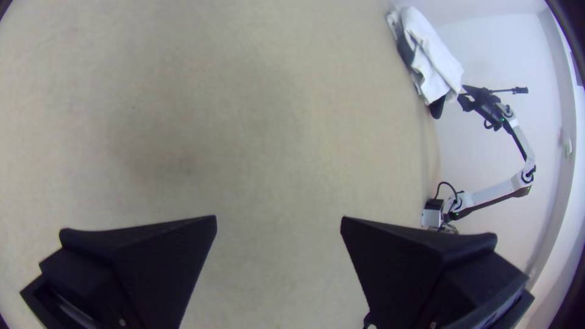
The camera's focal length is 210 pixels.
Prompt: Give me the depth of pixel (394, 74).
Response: 38.8 centimetres, roughly.

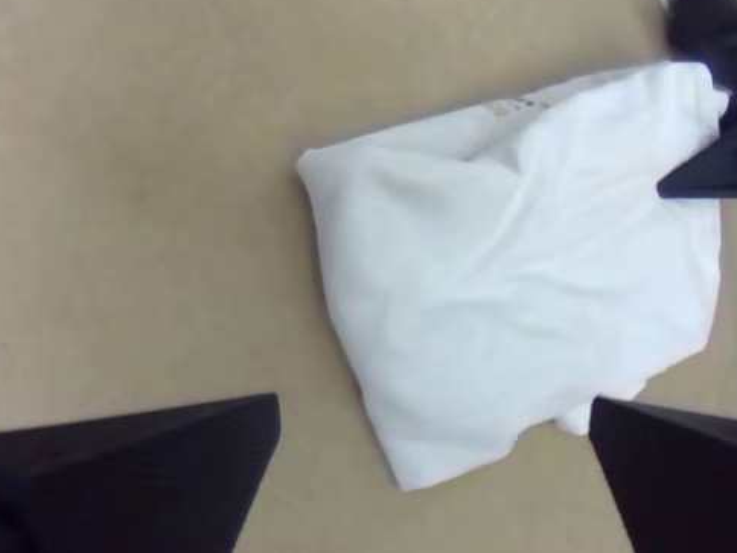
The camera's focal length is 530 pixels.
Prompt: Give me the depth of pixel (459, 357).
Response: 23.5 centimetres, roughly.

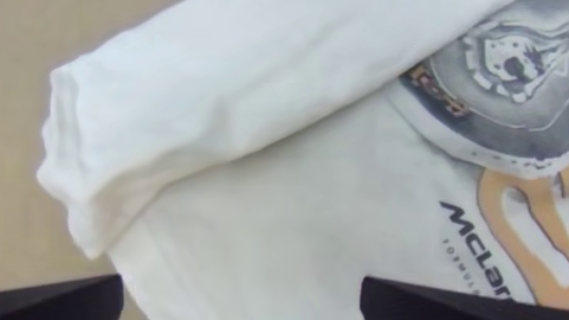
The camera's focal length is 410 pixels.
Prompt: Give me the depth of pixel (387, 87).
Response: 22.5 centimetres, roughly.

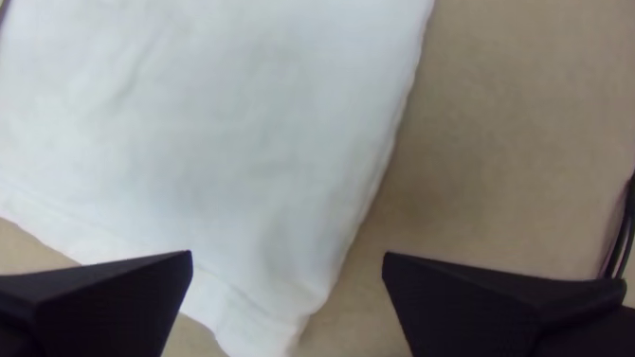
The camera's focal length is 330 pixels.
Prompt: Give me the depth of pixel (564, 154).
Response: 13.7 centimetres, roughly.

